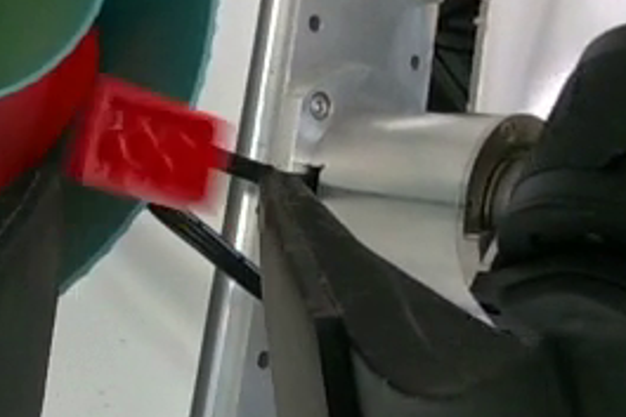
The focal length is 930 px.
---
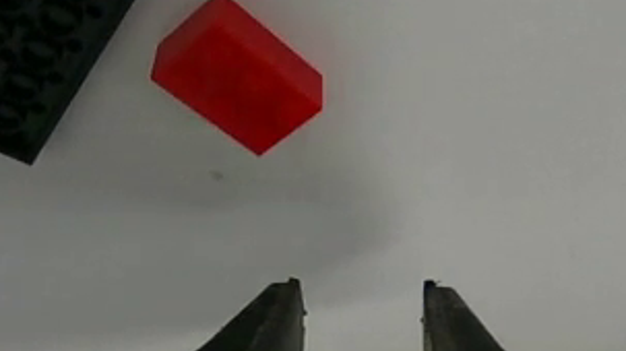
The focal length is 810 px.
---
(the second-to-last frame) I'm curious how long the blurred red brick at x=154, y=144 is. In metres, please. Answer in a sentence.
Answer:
It measures roughly 0.028 m.
